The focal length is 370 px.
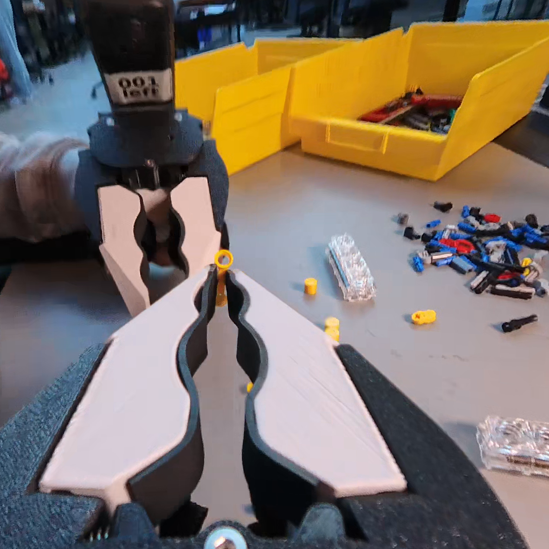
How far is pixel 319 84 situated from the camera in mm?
536

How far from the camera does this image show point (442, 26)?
2.069 ft

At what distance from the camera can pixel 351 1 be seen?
3151mm

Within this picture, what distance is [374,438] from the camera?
0.072 metres

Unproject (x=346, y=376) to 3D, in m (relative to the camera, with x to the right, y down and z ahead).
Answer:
(0.016, 0.024, 0.088)

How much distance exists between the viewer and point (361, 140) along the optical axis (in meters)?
0.467

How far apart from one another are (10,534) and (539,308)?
0.323m

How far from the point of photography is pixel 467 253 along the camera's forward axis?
33.5 cm

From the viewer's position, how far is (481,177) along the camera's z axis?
1.499ft

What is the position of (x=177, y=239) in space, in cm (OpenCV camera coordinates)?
(-6.5, -2.1, 23.9)

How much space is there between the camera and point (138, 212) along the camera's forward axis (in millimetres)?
219

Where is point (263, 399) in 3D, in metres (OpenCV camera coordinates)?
(-0.003, 0.028, 0.078)

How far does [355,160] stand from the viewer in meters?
0.497
